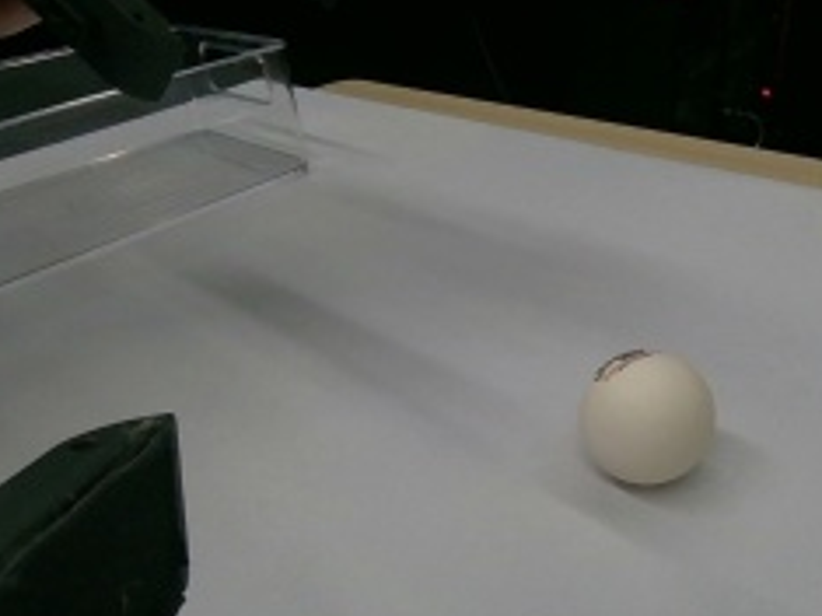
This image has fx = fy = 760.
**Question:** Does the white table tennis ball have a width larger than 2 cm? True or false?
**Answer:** True

